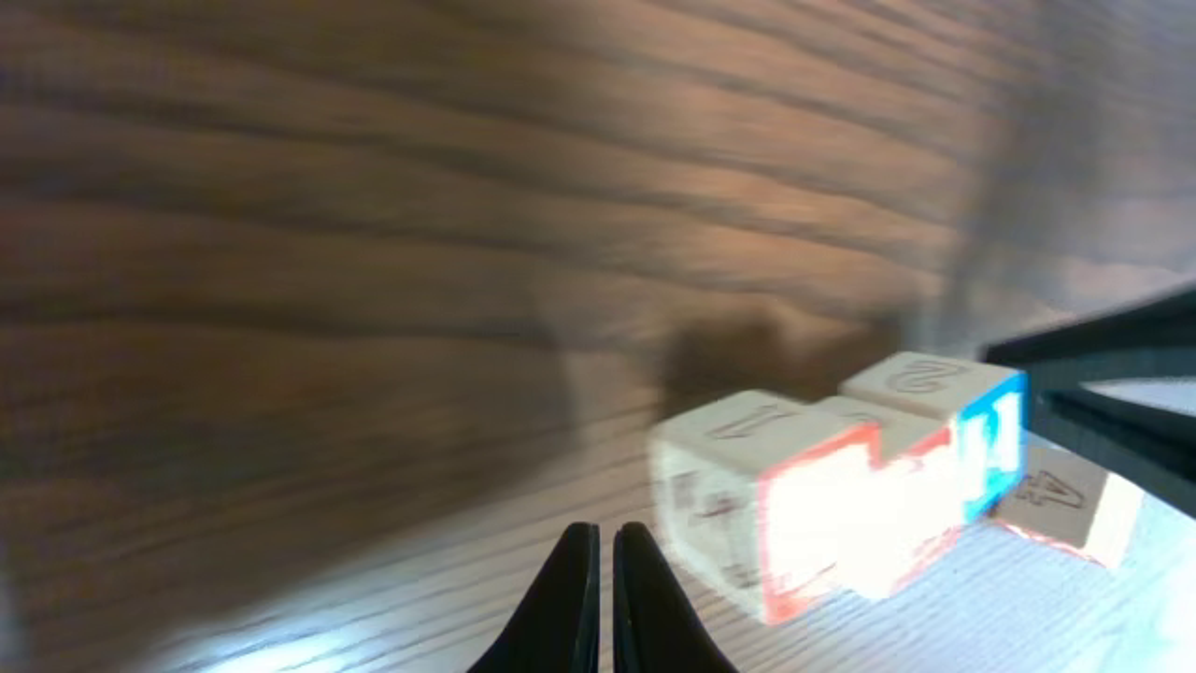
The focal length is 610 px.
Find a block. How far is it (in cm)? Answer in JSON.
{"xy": [761, 460], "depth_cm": 10.2}
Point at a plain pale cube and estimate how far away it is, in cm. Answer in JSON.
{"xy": [1073, 505], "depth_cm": 19.9}
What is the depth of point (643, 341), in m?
0.119
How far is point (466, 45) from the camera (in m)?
0.092
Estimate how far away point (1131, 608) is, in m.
0.328
